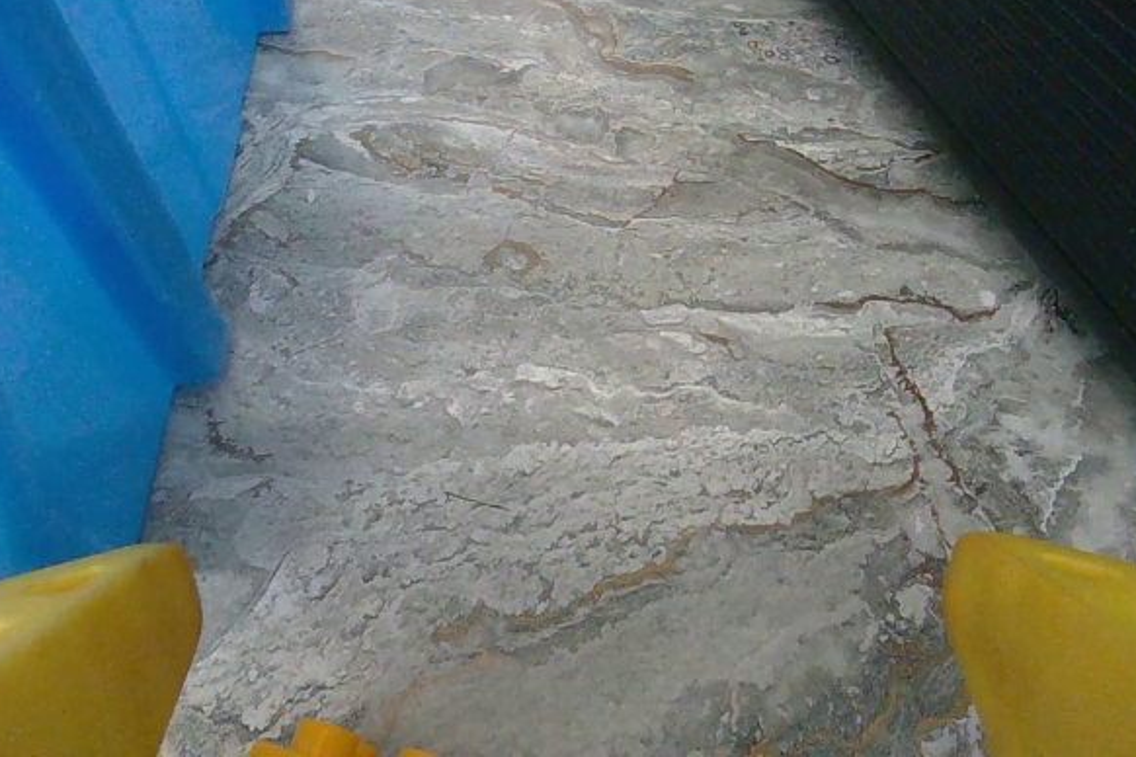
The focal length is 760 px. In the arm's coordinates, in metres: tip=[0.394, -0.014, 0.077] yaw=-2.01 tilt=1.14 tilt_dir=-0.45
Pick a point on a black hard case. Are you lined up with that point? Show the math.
Black hard case: pixel (994, 36)
Spot straight below the gripper: (567, 692)
Offset right in the image ≈ 0.107 m
Offset up in the image ≈ 0.133 m
Image right, in the arm's axes = (cos(yaw), sin(yaw)) = (cos(-2.01), sin(-2.01)) = (-0.425, -0.905)
Image up, in the arm's axes = (-sin(yaw), cos(yaw)) = (0.905, -0.425)
Move = offset right × image right + offset up × image up = 0.107 × (-0.425, -0.905) + 0.133 × (0.905, -0.425) = (0.075, -0.153) m
Target = tip + move = (0.394, -0.014) + (0.075, -0.153) = (0.469, -0.167) m
Distance to move = √(0.075² + (-0.153)²) = 0.170 m
Lined up (within 0.02 m)? 0.170 ≥ 0.02, so no
